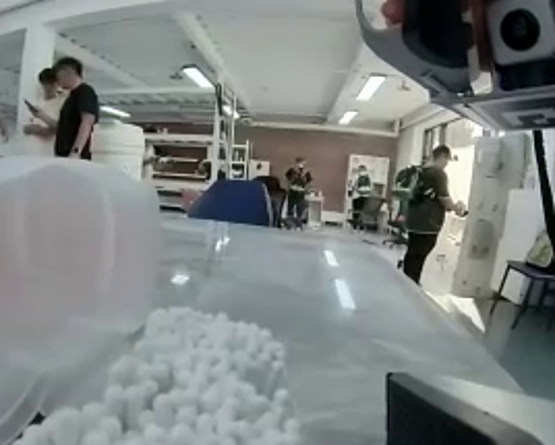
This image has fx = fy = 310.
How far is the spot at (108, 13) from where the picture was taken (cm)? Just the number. 232.6
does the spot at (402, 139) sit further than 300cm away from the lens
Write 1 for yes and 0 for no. 1
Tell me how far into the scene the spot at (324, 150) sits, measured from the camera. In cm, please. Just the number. 532.4
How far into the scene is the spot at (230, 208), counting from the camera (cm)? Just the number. 146.8
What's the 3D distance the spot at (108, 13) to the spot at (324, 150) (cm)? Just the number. 386.6
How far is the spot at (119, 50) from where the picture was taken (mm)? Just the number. 3853
